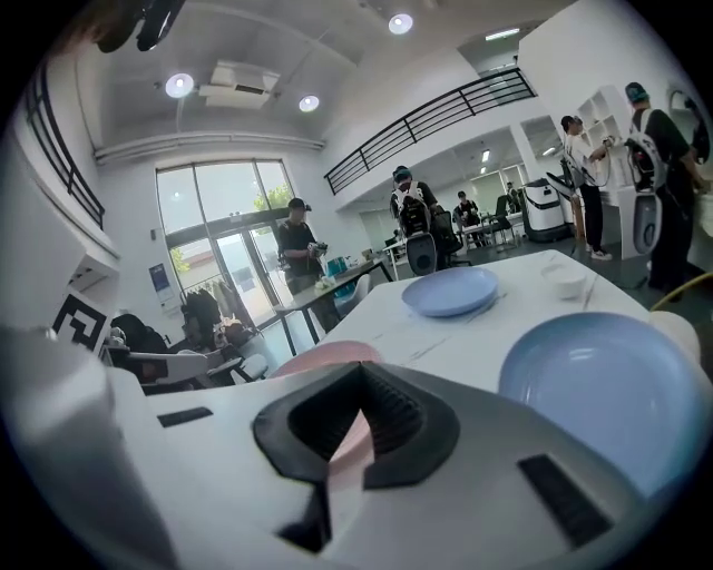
### Tell me the distance from the viewpoint to the pink plate seen at x=324, y=357.
I'd estimate 33 centimeters.

### Give the 3D distance separating pixel x=273, y=228 and the pink plate seen at x=324, y=357.
approx 456 centimeters

### Looking at this photo, what's the depth of pixel x=299, y=175?
I'd estimate 445 centimeters.

### Depth estimate for pixel x=274, y=324, please.
Pixel x=274, y=324 sits about 362 centimeters away.

### Depth-wise, which is further back, pixel x=505, y=391 or pixel x=231, y=187?
That would be pixel x=231, y=187.

### I'm wondering how far pixel x=274, y=324 is from pixel x=515, y=253.
About 506 centimeters apart.

### which is deeper pixel x=273, y=228 or pixel x=515, y=253
I'd go with pixel x=273, y=228.

### Let me check the distance from pixel x=269, y=326 to pixel x=231, y=187.
I get 353 centimeters.

